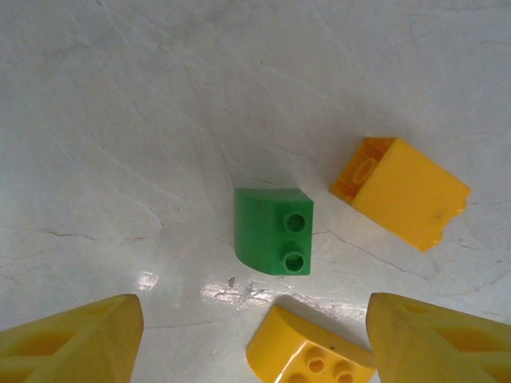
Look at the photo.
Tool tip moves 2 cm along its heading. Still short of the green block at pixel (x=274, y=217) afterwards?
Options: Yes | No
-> Yes
